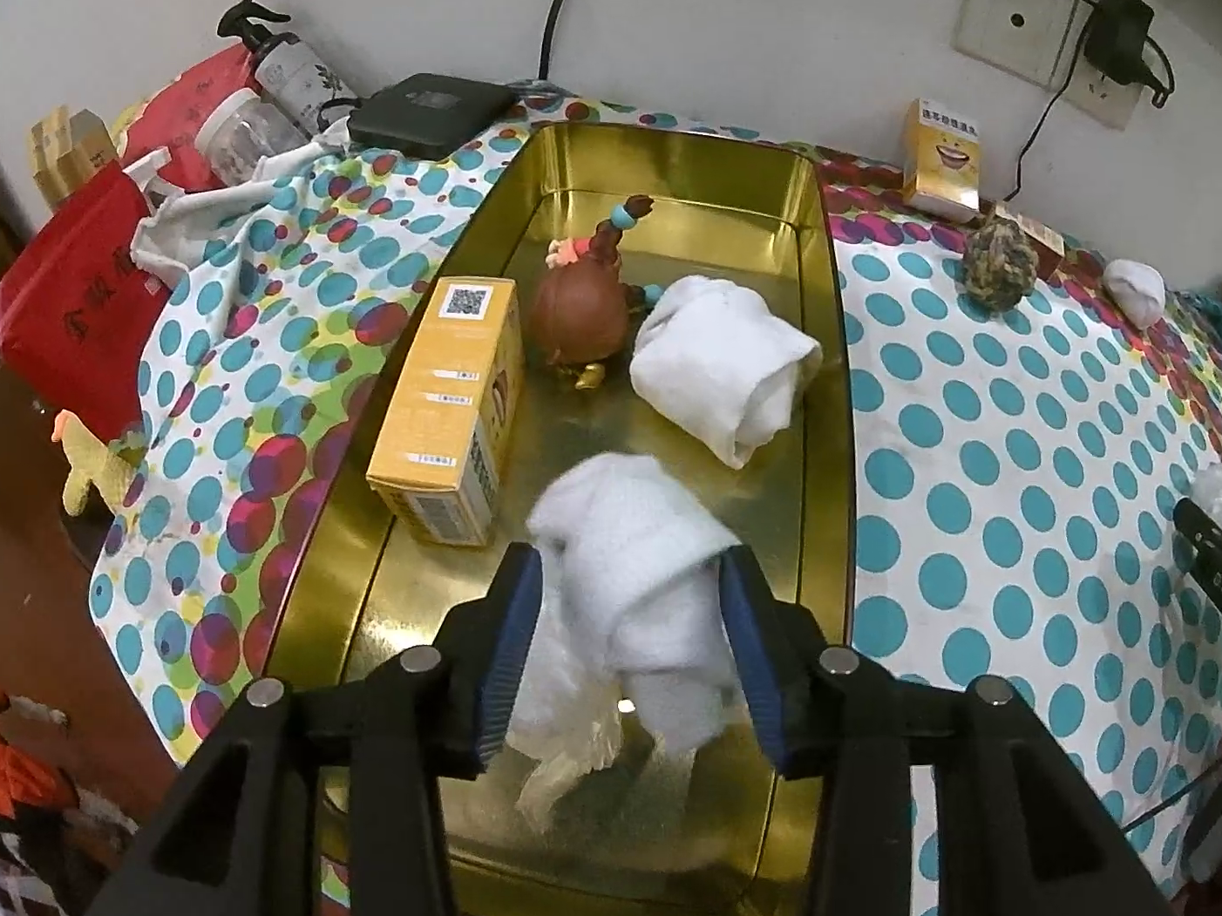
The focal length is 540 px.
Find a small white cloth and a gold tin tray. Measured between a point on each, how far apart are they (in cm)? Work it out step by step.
Small white cloth: at (716, 364), depth ≈ 17.2 cm
Gold tin tray: at (716, 867), depth ≈ 12.5 cm
Gap in the image plane ≈ 16.3 cm
Depth gap = 17.2 − 12.5 = 4.7 cm
Distance = √(gap in the image plane² + depth gap²) = √(16.3² + 4.7²) = 17.0 cm
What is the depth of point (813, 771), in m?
0.06
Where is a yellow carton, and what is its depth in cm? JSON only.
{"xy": [441, 446], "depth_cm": 14.9}
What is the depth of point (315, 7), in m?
0.33
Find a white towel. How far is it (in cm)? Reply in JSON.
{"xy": [629, 620], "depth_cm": 10.8}
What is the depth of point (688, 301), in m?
0.19
